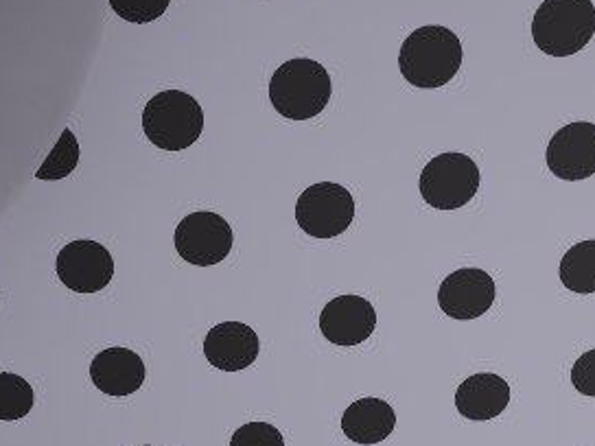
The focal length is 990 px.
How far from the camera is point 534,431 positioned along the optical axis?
315 mm

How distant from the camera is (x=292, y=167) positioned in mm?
278

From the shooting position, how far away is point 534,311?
301mm

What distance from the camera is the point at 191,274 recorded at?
0.938 ft

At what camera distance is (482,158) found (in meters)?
0.283

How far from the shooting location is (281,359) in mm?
298
